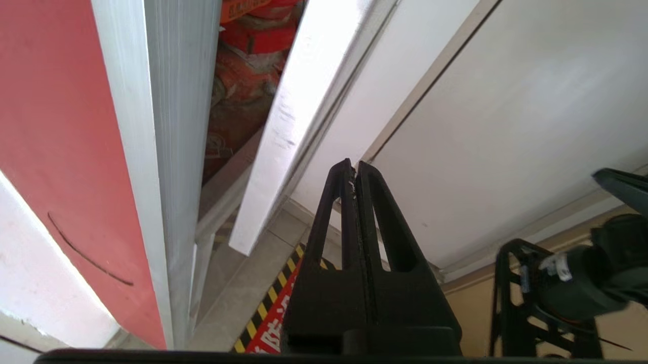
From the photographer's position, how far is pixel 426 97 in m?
0.83

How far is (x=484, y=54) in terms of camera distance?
0.72 m

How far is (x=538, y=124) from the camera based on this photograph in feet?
2.55

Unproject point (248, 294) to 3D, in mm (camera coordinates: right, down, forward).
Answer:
(-288, 414, 1241)

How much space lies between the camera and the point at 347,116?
92.9cm

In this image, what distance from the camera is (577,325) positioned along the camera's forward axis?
1.440 feet

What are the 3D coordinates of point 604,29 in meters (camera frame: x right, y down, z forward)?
(0.519, -0.289, 0.621)

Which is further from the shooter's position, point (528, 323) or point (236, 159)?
point (528, 323)

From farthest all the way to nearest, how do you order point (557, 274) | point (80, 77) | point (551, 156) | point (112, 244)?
point (551, 156) → point (557, 274) → point (112, 244) → point (80, 77)

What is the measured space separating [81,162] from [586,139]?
933mm

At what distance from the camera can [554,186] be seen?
0.86m

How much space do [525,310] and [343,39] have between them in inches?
19.25

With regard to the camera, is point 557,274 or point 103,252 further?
point 557,274

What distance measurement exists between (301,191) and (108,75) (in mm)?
1132

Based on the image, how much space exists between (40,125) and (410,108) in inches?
30.99

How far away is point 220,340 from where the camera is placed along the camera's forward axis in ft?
3.67

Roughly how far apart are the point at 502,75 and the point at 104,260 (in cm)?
80.7

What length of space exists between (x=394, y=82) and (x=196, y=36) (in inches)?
28.84

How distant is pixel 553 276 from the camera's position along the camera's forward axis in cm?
43.6

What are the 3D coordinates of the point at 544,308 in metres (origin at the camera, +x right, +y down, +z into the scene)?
(0.295, 0.168, 0.445)

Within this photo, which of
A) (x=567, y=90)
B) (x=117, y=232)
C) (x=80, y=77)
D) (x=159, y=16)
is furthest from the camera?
(x=567, y=90)

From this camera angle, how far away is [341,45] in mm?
132

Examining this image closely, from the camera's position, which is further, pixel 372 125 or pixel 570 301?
pixel 372 125
